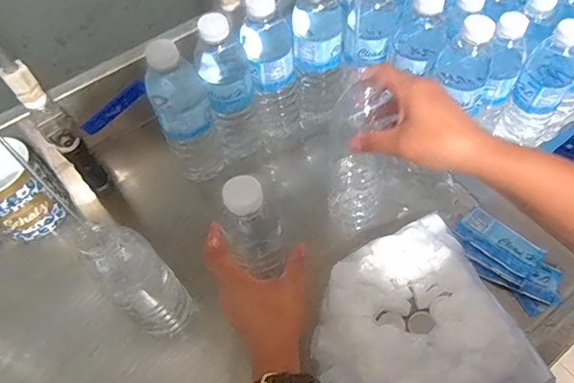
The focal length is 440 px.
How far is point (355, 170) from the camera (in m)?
0.459
